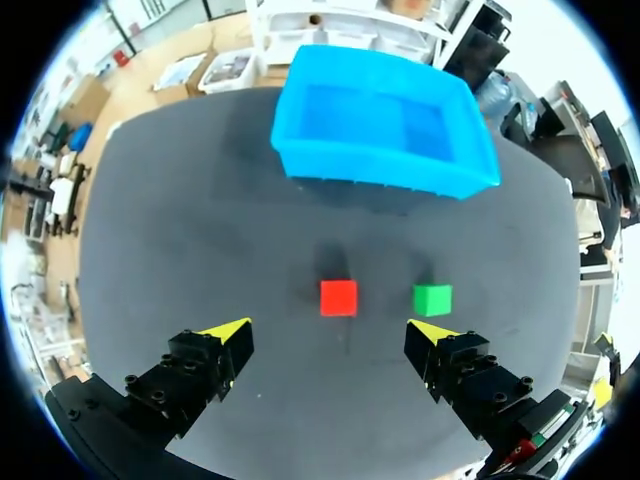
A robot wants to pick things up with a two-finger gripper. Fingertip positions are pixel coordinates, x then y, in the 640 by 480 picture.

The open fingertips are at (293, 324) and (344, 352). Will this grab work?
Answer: No

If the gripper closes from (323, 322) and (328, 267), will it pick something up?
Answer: Yes

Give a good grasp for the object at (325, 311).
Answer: [[308, 295], [362, 295]]

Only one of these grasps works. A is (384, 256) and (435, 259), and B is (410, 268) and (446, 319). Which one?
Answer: B

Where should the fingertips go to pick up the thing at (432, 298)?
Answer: [[424, 331], [429, 262]]

